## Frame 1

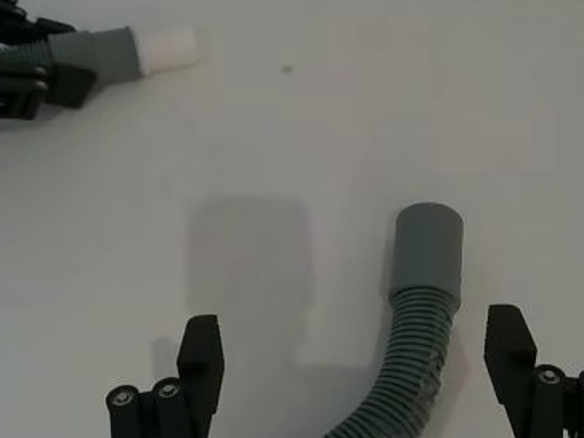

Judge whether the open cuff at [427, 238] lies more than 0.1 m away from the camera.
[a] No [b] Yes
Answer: b
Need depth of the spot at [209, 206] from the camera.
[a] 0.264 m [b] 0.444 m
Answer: a
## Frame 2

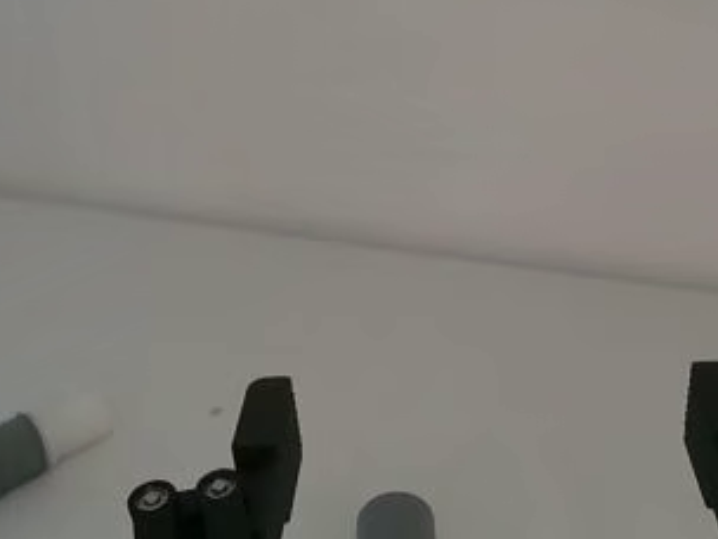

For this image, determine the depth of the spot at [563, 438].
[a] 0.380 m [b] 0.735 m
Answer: a
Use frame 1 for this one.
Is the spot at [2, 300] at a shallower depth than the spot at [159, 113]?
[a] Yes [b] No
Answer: a
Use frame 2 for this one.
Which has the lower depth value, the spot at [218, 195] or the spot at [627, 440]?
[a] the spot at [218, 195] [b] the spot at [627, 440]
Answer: b
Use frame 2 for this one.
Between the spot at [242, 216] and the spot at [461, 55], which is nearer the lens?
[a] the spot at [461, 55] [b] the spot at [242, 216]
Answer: a
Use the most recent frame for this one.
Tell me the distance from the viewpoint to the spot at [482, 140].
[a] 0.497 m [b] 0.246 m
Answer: a
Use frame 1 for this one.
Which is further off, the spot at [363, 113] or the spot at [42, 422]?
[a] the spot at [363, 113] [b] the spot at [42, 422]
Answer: a
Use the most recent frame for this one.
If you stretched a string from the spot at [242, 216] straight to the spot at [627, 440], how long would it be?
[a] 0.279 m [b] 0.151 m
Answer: a
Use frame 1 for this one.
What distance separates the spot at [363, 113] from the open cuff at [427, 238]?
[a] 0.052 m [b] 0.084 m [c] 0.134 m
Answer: b
